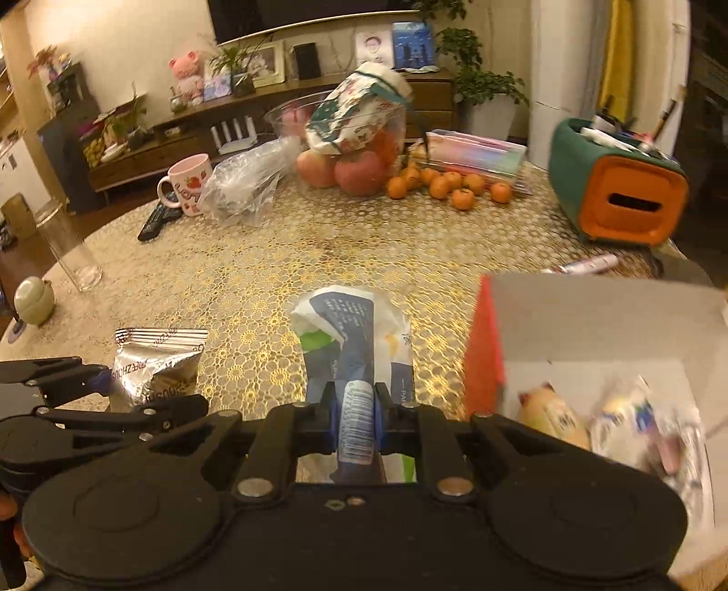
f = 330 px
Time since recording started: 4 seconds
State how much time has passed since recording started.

4 seconds

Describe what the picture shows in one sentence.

A black gripper holds a packet over a table with a gold floral-patterned cover, with fruit, a mug, an open box and other household items around it.

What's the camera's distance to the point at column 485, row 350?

around 0.204 metres

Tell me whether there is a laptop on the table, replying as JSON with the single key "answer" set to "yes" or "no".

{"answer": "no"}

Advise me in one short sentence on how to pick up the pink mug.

Grip it gently by its handle and keep it upright.

